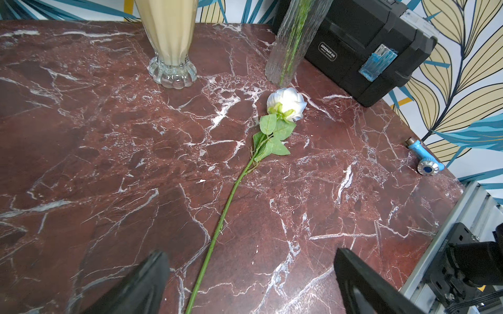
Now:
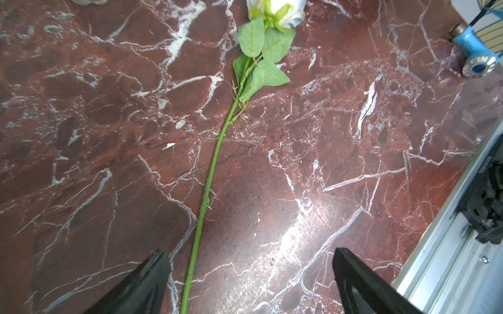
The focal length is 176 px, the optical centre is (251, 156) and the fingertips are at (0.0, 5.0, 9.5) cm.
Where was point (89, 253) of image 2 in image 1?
[128, 249]
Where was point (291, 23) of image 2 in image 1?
[294, 118]
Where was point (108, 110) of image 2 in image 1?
[167, 150]
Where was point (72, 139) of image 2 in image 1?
[139, 164]
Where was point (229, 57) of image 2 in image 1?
[250, 131]
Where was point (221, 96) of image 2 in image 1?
[242, 155]
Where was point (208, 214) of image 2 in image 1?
[219, 237]
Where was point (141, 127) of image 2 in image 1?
[185, 165]
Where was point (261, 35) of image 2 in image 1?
[273, 122]
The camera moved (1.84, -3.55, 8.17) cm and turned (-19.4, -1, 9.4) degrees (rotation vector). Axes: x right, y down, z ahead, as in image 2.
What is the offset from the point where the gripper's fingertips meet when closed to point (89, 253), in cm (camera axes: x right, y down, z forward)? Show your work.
In image 1: (128, 249)
Lens distortion: small
Without the rotation = (128, 249) rotated by (19.4, 1, -9.4) degrees = (157, 197)
Parallax in x = 157 − 89 = 68 px
Pixels from centre = 157 − 251 = -94 px
Depth = (focal length × move right − pixels from centre × move ahead) / parallax = (176 × 1.84 − (-94) × 8.17) / 68 = (323.84 − (-767.98)) / 68 = 1091.82 / 68 = 16.1 cm
Right of the camera ≈ -14.8 cm
Down from the camera ≈ 8.4 cm
Offset = (right, down, depth) − fingertips = (-14.8, 8.4, 16.1) − (0.0, 5.0, 9.5) = (-14.8, 3.4, 6.6) cm
Between the fingers? no
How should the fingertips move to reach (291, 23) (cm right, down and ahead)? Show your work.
In image 1: (294, 118)
Lens distortion: small, but non-square pixels can throw off triangulation
Depth ≈ 23.1 cm
Right of the camera ≈ 5.3 cm
Down from the camera ≈ -16.4 cm
Offset = (right, down, depth) − fingertips = (5.3, -16.4, 23.1) − (0.0, 5.0, 9.5) = (5.3, -21.4, 13.6) cm
Between the fingers? no
